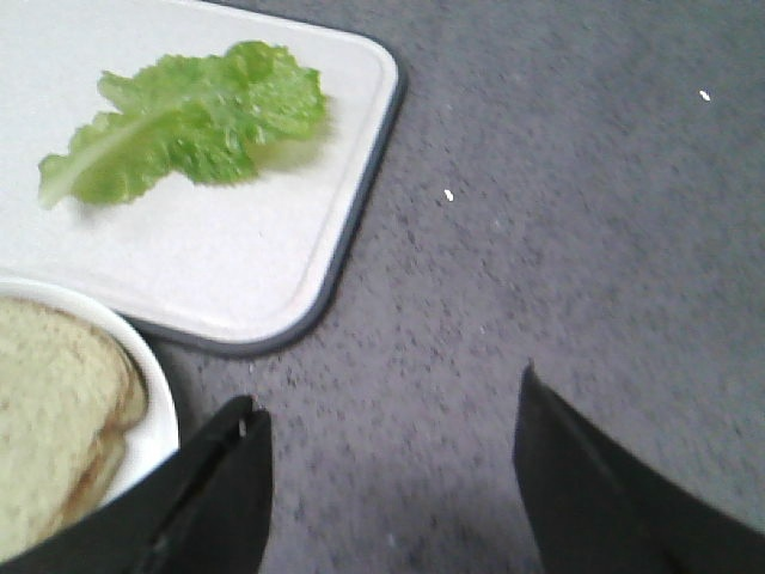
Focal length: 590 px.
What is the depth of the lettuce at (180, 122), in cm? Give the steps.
Physical size ≈ 14.2 cm
Opposite edges: (70, 142), (324, 97)
Size in the image = sqrt((324 - 70)^2 + (142 - 97)^2) = 258 px
Distance from the camera = focal length * physical size / size in the image = 590 * 14.2 / 258 = 32.5 cm
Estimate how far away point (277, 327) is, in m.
0.281
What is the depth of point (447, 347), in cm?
29.0
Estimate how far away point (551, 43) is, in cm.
44.3
